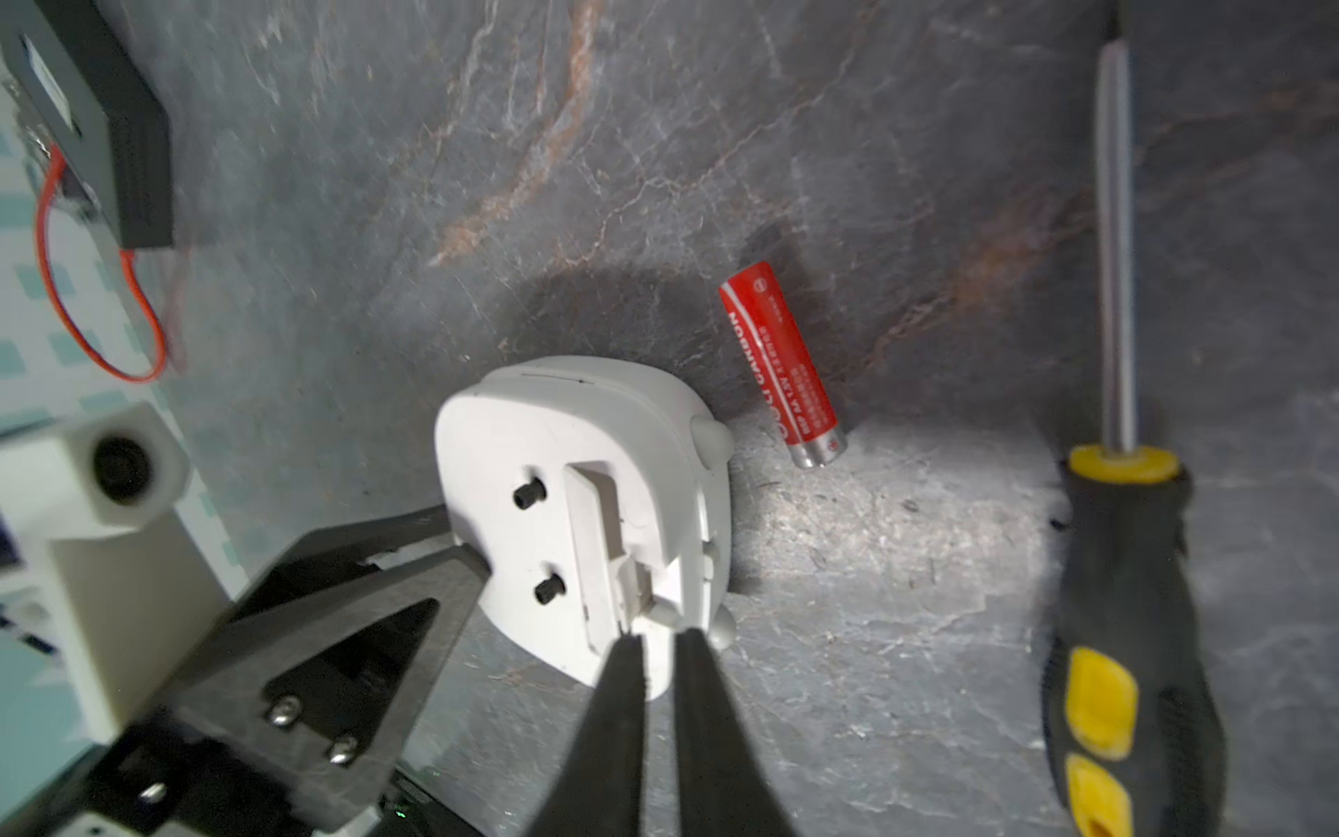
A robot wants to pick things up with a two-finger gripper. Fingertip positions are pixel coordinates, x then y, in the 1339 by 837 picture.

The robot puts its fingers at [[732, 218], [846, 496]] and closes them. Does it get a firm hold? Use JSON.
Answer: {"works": true}

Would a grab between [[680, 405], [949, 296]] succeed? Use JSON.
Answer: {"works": false, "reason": "blocked"}

